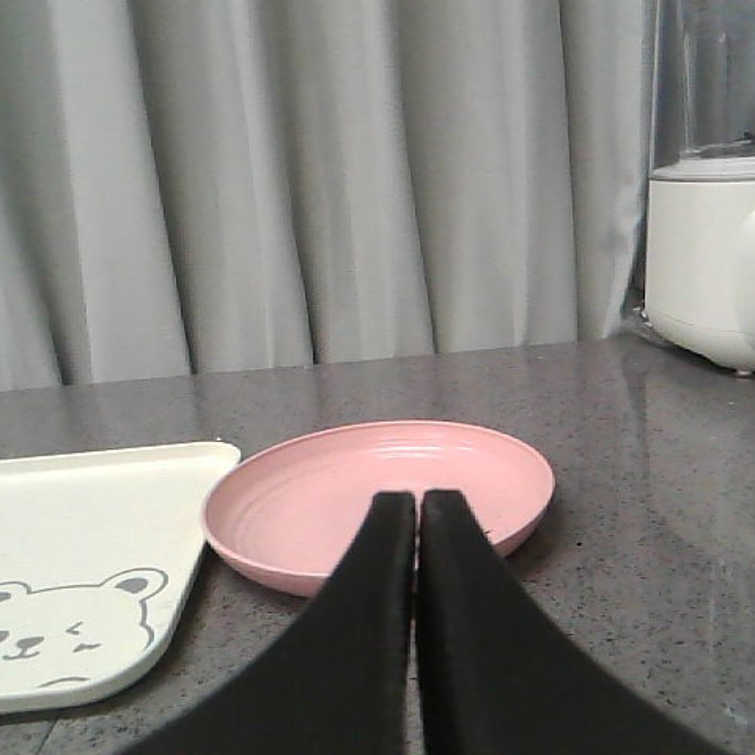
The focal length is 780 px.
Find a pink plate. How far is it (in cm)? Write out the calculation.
Location: (285, 515)
Opposite edges: (207, 536), (547, 464)
Apparent span = sqrt((547 - 207)^2 + (536 - 464)^2) = 348 px
True span: about 19.3 cm
Distance = focal length * true span / apparent span = 780 * 19.3 / 348 = 43.3 cm
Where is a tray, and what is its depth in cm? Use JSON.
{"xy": [65, 557], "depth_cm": 43.6}
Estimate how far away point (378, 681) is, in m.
0.069
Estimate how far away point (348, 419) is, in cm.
64.3
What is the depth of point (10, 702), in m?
0.313
